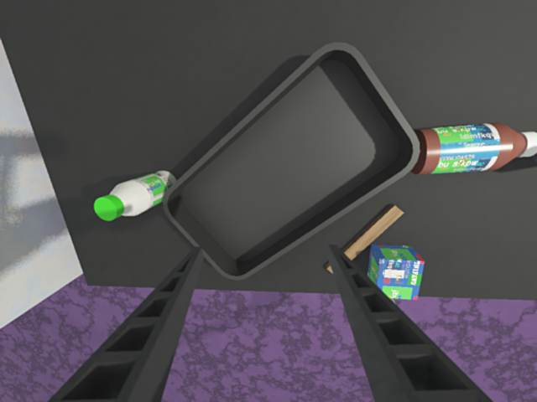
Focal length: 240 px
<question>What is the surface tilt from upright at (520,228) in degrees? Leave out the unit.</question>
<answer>90</answer>
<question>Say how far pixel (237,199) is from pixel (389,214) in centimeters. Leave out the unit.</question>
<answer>24.2</answer>
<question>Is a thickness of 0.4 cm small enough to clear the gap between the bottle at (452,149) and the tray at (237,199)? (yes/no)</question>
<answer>yes</answer>
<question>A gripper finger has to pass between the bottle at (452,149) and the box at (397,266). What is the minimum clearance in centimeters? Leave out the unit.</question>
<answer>12.4</answer>
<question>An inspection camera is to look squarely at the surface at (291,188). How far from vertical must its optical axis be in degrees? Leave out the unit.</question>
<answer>0</answer>
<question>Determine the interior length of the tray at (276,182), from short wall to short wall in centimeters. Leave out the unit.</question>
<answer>32.8</answer>
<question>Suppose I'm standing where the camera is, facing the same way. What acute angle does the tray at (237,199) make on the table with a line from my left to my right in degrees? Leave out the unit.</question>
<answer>40</answer>
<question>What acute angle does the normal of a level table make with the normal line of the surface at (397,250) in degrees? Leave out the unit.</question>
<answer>90</answer>
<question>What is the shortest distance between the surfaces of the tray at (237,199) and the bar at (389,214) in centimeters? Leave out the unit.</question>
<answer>4.9</answer>
